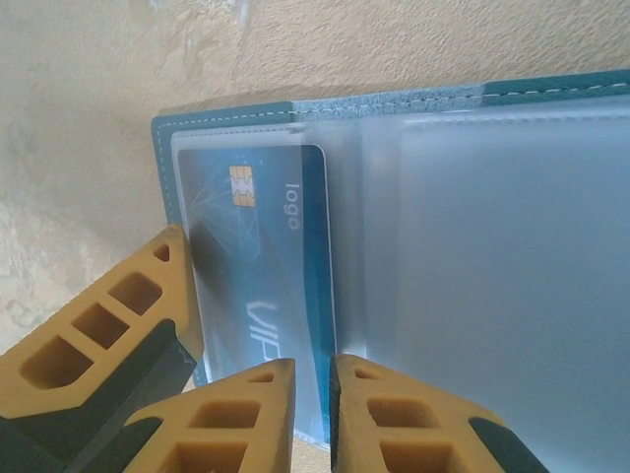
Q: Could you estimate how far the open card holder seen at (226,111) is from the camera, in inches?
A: 4.3 in
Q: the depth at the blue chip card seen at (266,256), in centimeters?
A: 10.6 cm
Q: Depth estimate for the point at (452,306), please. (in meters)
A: 0.086 m
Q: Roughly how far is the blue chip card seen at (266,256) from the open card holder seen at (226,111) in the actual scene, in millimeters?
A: 42 mm
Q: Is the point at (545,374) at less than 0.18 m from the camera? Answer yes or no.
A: Yes
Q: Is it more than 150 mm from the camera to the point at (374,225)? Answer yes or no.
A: No
